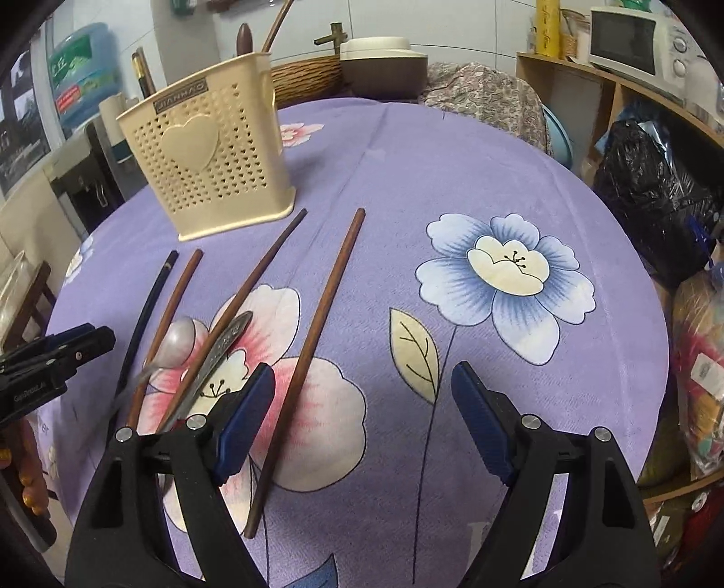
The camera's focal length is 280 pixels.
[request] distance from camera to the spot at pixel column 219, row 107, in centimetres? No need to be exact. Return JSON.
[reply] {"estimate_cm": 16}
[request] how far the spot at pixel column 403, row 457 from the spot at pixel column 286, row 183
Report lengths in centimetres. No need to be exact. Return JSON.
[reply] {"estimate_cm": 25}
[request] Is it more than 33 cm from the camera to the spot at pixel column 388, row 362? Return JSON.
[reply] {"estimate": false}
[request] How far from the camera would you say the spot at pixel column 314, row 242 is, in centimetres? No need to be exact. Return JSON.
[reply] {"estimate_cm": 22}
